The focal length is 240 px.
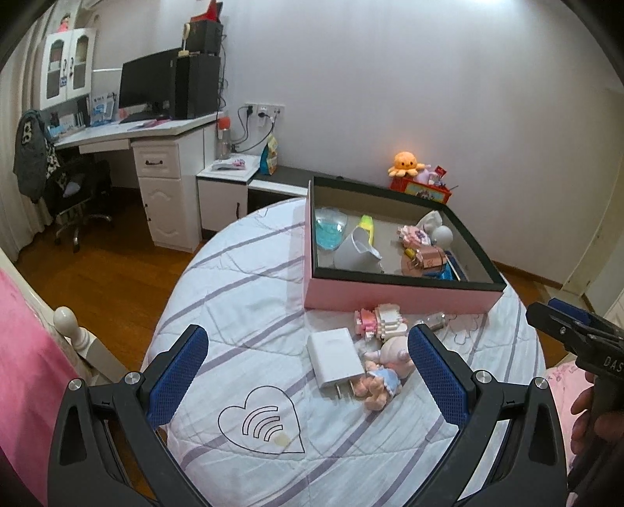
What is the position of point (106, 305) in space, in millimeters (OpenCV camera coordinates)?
(-1025, 251, 899)

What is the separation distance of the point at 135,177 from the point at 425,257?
216.5 cm

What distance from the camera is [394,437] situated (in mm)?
152

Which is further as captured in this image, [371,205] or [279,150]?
[279,150]

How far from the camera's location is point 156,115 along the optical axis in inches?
41.12

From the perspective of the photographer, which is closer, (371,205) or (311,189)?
(311,189)

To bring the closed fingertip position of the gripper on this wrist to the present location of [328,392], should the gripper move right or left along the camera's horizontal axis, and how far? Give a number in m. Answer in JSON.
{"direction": "right", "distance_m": 0.020}

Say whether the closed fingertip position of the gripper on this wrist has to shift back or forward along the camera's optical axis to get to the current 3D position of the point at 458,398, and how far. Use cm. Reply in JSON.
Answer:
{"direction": "back", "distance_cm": 7.3}

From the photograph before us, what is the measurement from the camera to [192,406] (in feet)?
0.497

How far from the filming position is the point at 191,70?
82.0 centimetres

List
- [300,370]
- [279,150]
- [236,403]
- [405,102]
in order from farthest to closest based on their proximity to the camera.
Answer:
1. [279,150]
2. [405,102]
3. [300,370]
4. [236,403]

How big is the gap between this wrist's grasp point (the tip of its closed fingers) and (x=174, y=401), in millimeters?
82

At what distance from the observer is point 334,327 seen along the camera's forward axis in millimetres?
241

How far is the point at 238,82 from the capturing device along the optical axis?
1.122 meters

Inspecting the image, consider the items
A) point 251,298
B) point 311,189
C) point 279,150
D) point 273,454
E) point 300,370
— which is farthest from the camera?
point 279,150

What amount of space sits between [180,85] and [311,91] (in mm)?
723

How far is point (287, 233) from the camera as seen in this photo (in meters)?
0.356

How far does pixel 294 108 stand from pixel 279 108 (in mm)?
88

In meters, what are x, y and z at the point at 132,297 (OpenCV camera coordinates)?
(-0.889, 0.211, 0.978)

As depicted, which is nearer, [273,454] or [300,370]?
[273,454]

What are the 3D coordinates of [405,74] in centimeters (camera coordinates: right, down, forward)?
(56.2, -103.0, 98.7)

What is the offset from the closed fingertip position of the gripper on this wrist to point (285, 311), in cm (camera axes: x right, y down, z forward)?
(-2.1, 2.3, 11.6)

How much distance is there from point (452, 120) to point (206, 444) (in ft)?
5.503

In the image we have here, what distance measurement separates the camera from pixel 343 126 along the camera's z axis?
4.096 ft

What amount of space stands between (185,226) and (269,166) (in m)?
0.569

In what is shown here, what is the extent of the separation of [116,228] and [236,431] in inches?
71.57

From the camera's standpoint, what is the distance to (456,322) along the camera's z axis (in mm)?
264
